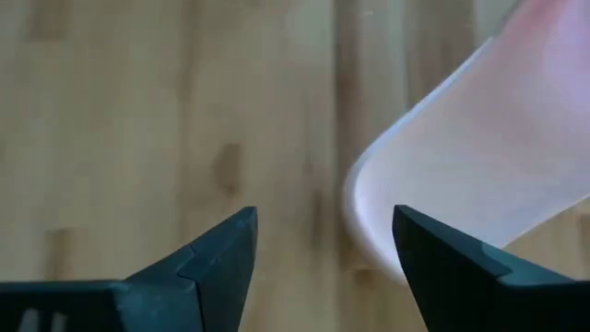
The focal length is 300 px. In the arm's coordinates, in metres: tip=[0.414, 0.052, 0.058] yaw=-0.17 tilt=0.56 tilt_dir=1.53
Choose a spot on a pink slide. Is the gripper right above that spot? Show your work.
Pink slide: at (479, 157)
Spot straight below the gripper: (328, 220)
Gap right in the picture ≈ 0.086 m
Gap up in the picture ≈ 0.036 m
Picture right, in the arm's axes = (cos(yaw), sin(yaw)) = (cos(-0.17), sin(-0.17)) = (0.986, -0.169)
Picture up, in the arm's axes = (-sin(yaw), cos(yaw)) = (0.169, 0.986)
Move = gap right * picture right + gap up * picture up = 0.086 * (0.986, -0.169) + 0.036 * (0.169, 0.986) = (0.091, 0.021) m
Goal = tip + move = (0.414, 0.052) + (0.091, 0.021) = (0.505, 0.073) m
Length of the move = sqrt(0.091^2 + 0.021^2) = 0.093 m
Lined up (within 0.02 m)? 0.093 >= 0.02, so no
